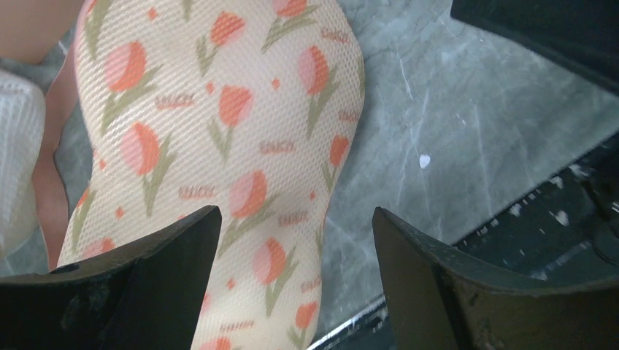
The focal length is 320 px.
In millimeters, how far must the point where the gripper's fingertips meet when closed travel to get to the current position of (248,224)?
56

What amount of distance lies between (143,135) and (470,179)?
239 millimetres

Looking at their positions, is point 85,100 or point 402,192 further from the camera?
point 402,192

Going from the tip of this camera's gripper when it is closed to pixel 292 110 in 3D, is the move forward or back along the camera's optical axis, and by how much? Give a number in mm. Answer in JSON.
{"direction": "forward", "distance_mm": 37}

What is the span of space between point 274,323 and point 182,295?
0.392ft

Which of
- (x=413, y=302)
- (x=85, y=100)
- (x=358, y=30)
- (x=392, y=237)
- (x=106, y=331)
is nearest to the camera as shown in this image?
(x=106, y=331)

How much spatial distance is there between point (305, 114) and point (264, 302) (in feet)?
0.405

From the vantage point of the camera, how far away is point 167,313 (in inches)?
3.73

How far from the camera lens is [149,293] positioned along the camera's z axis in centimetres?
8.4

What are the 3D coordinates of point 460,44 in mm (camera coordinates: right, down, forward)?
(117, -102, 240)

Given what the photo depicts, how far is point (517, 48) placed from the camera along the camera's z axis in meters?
0.243

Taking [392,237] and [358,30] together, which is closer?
[392,237]

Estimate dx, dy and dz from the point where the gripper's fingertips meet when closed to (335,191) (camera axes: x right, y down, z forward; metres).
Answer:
(0.027, -0.006, 0.099)

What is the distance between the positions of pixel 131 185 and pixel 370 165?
16.6 cm

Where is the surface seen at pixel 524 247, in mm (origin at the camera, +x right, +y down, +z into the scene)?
(181, 59, 262)

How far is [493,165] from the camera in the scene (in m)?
0.253

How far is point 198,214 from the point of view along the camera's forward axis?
0.424 ft

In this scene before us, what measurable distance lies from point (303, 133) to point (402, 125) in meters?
0.096

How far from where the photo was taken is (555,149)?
0.254 metres

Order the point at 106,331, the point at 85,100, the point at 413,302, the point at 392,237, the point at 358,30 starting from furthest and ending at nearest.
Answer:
1. the point at 358,30
2. the point at 85,100
3. the point at 392,237
4. the point at 413,302
5. the point at 106,331

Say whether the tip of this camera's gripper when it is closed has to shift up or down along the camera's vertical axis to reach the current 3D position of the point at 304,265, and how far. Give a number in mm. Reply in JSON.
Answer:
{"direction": "down", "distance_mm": 41}

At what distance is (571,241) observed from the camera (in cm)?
26.2

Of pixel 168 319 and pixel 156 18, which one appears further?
pixel 156 18

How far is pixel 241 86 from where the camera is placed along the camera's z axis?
0.588 ft

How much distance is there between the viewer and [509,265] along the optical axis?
0.864 ft

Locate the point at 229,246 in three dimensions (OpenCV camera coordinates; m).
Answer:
(-0.049, 0.044, 0.196)

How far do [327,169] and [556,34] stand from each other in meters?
0.129
